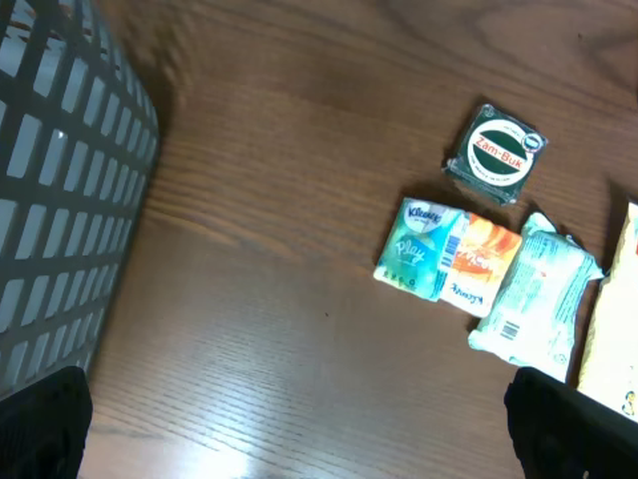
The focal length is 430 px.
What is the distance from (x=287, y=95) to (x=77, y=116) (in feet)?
0.683

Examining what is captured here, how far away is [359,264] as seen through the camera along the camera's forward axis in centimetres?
38.4

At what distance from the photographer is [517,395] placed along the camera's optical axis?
92 mm

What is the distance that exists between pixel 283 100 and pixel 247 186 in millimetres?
84

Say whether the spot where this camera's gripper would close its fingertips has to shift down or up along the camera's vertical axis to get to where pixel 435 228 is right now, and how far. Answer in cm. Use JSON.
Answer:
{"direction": "up", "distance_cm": 4.3}

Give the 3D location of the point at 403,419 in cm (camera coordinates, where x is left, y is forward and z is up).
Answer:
(-7.3, 38.1, -15.7)

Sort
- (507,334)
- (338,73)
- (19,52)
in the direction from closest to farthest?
(19,52), (507,334), (338,73)

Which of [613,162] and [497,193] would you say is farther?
[613,162]

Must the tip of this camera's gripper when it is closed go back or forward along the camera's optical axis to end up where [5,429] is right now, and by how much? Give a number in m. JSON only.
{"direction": "back", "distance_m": 0.025}

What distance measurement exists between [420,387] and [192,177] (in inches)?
10.79

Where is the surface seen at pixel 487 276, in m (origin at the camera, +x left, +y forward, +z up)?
(-0.136, 0.359, -0.030)

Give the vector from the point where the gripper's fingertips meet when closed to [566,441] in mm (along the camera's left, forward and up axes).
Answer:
(-48, -21, 0)

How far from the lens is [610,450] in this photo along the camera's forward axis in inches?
2.58

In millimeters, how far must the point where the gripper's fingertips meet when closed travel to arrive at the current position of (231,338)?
295

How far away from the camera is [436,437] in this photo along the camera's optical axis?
38.1 centimetres

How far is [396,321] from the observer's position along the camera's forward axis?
384 mm

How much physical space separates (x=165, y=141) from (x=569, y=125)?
36.2 cm

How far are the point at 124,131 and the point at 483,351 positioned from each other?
0.340 meters

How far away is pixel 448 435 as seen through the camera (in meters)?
0.382

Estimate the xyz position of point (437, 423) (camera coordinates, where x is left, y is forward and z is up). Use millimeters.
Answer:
(-103, 382, -161)

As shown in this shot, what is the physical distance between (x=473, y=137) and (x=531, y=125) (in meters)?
0.069

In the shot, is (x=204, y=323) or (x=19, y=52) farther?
(x=204, y=323)

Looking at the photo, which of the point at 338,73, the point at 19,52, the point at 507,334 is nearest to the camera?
the point at 19,52

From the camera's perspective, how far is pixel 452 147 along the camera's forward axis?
39.1cm

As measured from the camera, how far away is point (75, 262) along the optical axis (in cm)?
26.4

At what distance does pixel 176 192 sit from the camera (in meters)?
0.380
